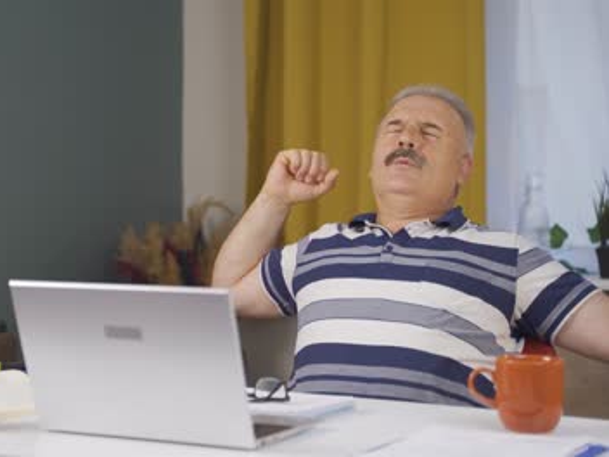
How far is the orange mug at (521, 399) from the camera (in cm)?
323.5
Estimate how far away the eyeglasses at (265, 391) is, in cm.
348.3
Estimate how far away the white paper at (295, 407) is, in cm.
337.4
